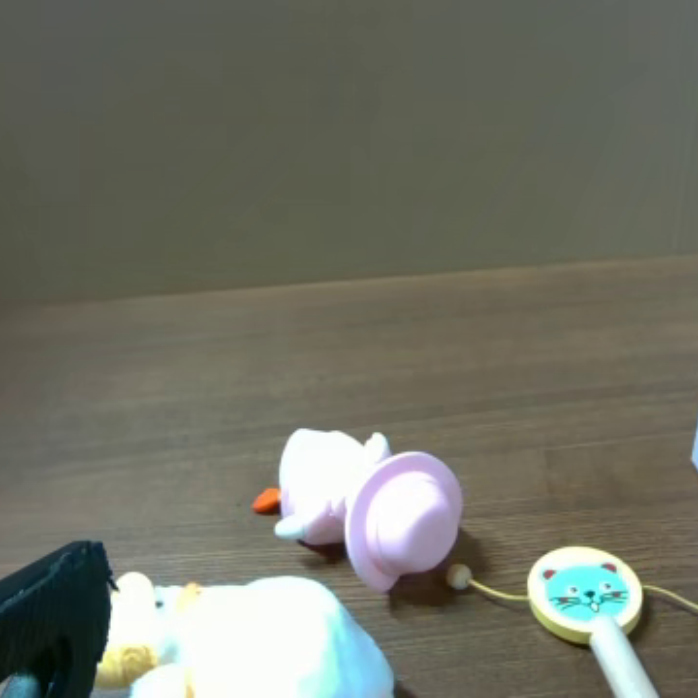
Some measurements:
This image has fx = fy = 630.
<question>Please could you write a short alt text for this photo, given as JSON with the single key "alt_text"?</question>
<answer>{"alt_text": "Several small toys lying on a brown wood-grain surface, with a dark gripper finger at the lower left."}</answer>
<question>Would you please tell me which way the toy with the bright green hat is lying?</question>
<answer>The toy's hat is actually pink, and it is lying on its side with the hat toward the right.</answer>
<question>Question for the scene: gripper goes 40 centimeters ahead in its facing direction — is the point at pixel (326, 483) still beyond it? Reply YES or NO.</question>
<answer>NO</answer>
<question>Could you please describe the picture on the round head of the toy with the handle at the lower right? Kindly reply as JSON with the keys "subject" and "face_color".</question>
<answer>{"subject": "a cartoon animal face with whiskers", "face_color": "turquoise"}</answer>
